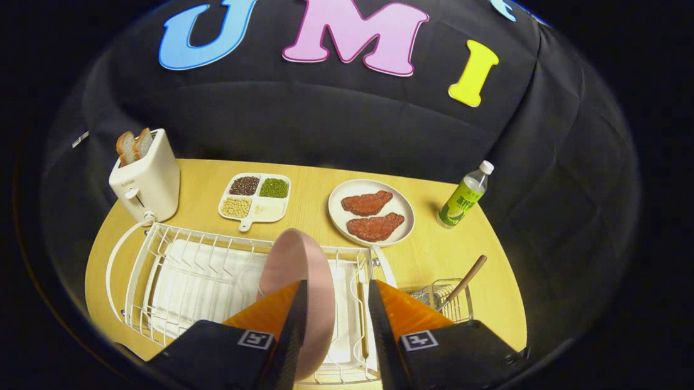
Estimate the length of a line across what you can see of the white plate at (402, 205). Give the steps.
True span ≈ 20.3 cm
Edge pixels: (330, 194), (411, 232)
Span in pixels = √((411 − 330)² + (232 − 194)²) = 89 px
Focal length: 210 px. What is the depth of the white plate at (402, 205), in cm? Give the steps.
Distance = focal length × true span / span in pixels = 210 × 20.3 / 89 = 47.9 cm
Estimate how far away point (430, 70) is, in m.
0.428
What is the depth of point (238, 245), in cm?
33.8
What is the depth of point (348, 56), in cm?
38.3
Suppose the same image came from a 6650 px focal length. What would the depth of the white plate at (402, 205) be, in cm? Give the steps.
Distance = focal length × true span / span in pixels = 6650 × 20.3 / 89 = 1516.8 cm
